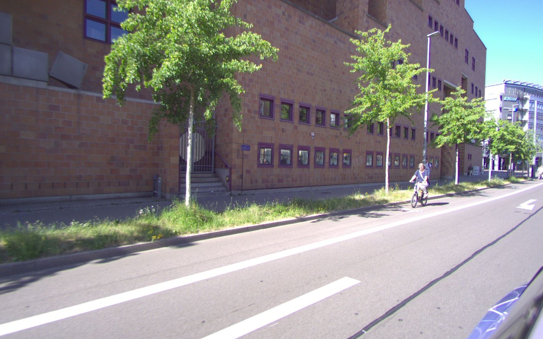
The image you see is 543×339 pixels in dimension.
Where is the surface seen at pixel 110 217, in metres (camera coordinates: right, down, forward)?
(-3.79, 1.10, 6.85)

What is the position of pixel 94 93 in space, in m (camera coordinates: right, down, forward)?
(-5.57, -2.30, 9.03)

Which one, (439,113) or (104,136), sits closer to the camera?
(104,136)

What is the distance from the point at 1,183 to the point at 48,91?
2.70m

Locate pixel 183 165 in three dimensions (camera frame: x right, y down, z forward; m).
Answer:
(-3.44, -0.17, 11.35)

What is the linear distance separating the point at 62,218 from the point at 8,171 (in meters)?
2.85

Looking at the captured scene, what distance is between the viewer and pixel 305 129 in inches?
555

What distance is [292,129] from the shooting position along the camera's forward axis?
13.6 meters

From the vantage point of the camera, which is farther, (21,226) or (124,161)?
(124,161)

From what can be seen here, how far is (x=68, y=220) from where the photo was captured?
6.50 meters

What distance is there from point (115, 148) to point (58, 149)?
1.56 metres

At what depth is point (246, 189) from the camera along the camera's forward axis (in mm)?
11954

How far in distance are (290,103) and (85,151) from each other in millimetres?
8433

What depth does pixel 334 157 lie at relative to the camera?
16.2m

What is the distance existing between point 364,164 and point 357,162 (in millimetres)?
804

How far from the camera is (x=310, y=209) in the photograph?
9.32m

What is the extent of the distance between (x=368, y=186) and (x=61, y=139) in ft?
49.6

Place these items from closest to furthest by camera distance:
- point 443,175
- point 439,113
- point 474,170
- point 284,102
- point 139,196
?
1. point 139,196
2. point 284,102
3. point 439,113
4. point 443,175
5. point 474,170

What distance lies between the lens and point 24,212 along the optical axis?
7172 millimetres

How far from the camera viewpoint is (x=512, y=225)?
25.8 ft

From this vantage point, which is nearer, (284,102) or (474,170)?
(284,102)

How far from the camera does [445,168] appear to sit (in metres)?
28.6

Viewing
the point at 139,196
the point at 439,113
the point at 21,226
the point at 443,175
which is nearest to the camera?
the point at 21,226
